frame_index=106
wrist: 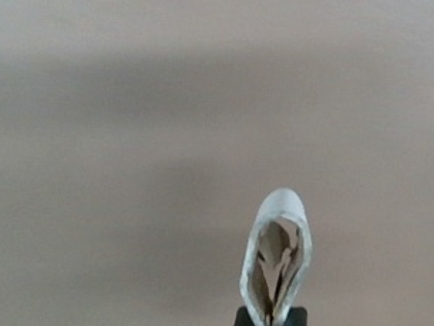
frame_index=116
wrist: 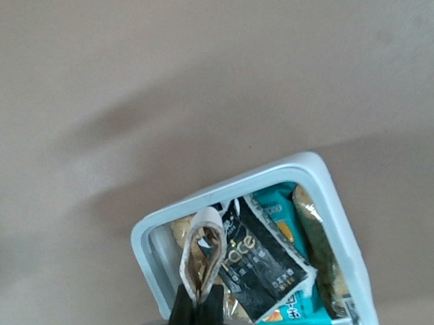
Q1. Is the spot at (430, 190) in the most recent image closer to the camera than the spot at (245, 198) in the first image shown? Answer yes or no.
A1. No

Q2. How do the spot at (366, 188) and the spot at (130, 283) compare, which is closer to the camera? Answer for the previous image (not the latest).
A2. The spot at (366, 188)

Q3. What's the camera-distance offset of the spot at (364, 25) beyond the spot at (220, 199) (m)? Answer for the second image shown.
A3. 0.066 m

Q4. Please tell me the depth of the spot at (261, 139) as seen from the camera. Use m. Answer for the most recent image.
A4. 0.353 m

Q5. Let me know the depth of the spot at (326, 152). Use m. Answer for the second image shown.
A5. 0.334 m

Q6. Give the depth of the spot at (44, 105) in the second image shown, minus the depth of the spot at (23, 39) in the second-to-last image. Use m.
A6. 0.177 m

